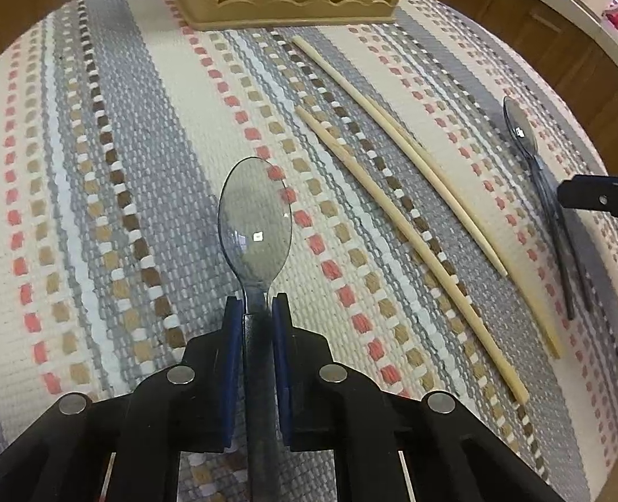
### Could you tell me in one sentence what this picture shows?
A black gripper is positioned around the handle of a clear spoon on a striped woven cloth, with thin wooden sticks and another spoon lying nearby.

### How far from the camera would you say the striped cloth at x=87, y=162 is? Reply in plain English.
The depth at the striped cloth at x=87, y=162 is 13.7 cm.

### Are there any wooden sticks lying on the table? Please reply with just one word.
Yes

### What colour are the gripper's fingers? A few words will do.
Mostly black

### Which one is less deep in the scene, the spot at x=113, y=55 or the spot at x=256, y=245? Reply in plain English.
Between the spot at x=256, y=245 and the spot at x=113, y=55, the nearer to the camera turns out to be the spot at x=256, y=245.

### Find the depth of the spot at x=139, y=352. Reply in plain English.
The spot at x=139, y=352 has a depth from the camera of 11.5 cm.

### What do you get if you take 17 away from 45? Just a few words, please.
28

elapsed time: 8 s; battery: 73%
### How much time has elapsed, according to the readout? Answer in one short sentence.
The elapsed time is 8 seconds.

